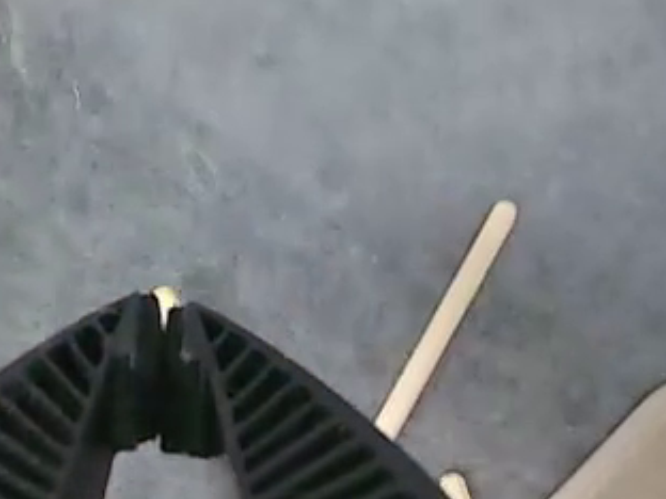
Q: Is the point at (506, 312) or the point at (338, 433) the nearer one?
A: The point at (338, 433)
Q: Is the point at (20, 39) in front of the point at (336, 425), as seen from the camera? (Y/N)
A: N
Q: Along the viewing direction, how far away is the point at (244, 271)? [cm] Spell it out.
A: Twenty-three centimetres
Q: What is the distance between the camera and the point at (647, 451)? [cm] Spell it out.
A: Twenty-three centimetres
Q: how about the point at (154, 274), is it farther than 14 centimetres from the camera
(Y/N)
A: Y
